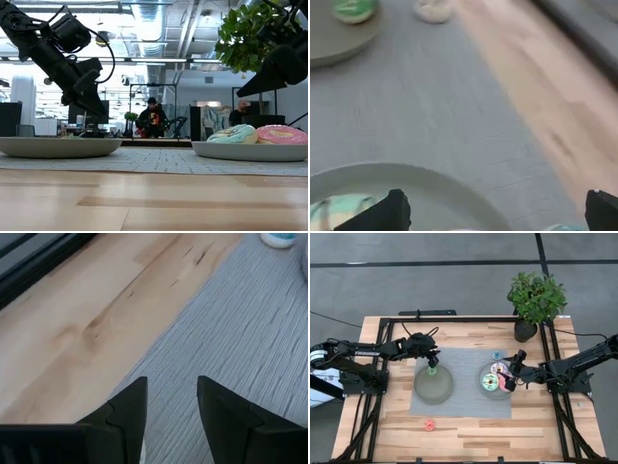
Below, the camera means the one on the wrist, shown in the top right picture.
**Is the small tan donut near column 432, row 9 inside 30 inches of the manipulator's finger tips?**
Yes

